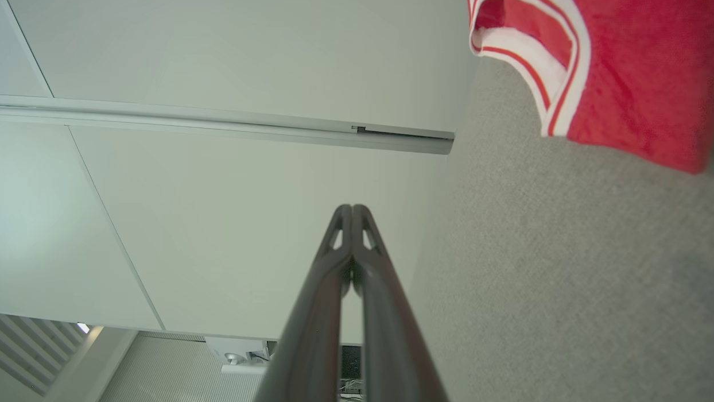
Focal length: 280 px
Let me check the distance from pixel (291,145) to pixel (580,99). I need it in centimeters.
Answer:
67.0 cm
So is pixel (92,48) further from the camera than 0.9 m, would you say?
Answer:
no
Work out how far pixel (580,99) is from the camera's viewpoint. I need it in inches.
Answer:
5.0 in
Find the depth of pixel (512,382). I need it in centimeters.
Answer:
21.3 cm
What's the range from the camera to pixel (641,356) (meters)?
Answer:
0.125 m
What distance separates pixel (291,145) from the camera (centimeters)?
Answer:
73.1 cm
